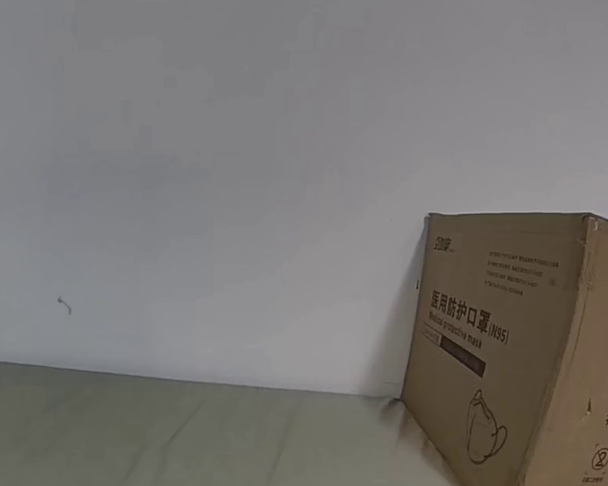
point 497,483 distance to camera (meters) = 0.599
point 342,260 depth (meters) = 1.120
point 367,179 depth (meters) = 1.118
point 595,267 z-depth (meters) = 0.532
